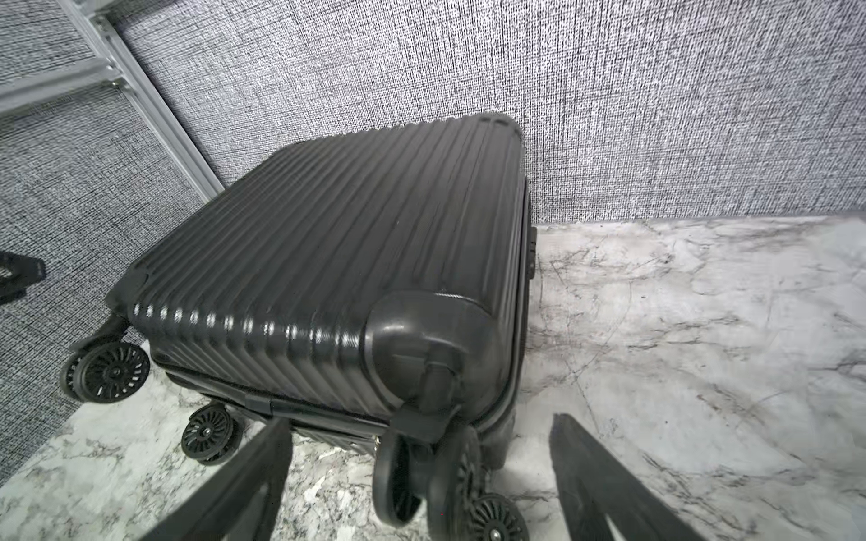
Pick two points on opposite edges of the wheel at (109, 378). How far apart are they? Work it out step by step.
Real size ~ 5.3 cm
Edges: (108, 402), (112, 342)
Size in the image = sqrt((112 - 108)**2 + (402 - 342)**2) = 60 px
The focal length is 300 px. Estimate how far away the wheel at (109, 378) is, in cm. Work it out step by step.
Distance = focal length * real size / size in the image = 300 * 5.3 / 60 = 26.5 cm
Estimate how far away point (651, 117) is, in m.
0.43
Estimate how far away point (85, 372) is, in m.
0.27
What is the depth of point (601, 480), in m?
0.07
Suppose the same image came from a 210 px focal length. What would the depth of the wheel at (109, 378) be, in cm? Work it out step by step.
Distance = focal length * real size / size in the image = 210 * 5.3 / 60 = 18.6 cm
